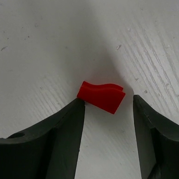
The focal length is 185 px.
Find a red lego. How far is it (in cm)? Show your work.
Pixel: (102, 95)
Edges: (82, 83), (121, 102)
Size in pixels = √((121 − 82)² + (102 − 83)²) = 43 px
Actual size ≈ 3.4 cm
Distance = focal length × actual size ÷ size in pixels = 185 × 3.4 ÷ 43 = 14.6 cm
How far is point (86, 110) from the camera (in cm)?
15.4
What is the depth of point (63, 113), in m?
0.104
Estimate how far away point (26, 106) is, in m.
0.149
